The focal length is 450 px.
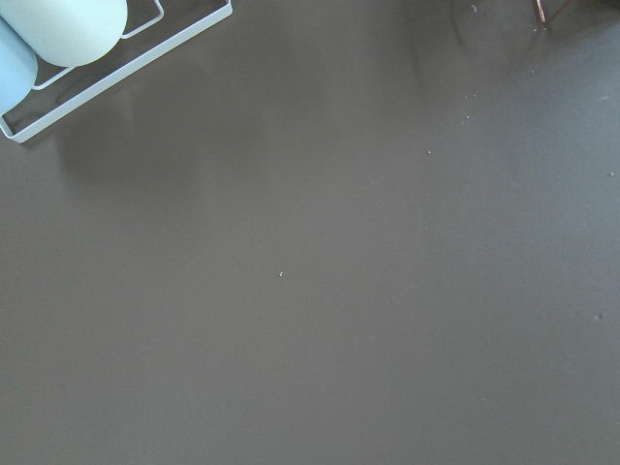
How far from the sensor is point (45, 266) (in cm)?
38.6

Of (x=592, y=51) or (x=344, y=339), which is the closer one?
(x=344, y=339)

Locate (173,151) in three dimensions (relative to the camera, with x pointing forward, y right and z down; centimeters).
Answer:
(40.0, -12.1, -7.4)

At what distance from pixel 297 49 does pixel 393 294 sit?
23.8 cm

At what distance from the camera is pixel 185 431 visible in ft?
1.228

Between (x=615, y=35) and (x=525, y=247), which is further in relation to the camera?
(x=615, y=35)

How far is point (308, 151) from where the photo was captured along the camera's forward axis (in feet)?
1.325

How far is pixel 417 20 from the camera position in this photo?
0.420 meters

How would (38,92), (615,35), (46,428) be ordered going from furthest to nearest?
1. (615,35)
2. (38,92)
3. (46,428)

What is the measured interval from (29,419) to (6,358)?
0.054m

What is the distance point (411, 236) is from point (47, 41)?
30.6 cm

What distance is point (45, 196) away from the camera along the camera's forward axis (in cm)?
39.3

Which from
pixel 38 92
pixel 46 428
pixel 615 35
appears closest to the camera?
pixel 46 428

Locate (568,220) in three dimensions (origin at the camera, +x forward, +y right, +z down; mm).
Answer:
(399, 229, -13)

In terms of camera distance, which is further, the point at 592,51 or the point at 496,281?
the point at 592,51

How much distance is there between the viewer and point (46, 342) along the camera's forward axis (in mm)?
379

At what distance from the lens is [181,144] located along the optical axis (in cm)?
40.1

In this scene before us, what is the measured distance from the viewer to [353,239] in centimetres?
39.5

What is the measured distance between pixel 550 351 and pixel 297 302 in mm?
221

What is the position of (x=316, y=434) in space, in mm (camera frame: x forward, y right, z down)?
(377, 5, 167)

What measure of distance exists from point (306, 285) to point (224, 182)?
11.6 cm

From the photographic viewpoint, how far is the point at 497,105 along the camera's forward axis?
41.2cm

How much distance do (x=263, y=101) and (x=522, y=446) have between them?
373 millimetres
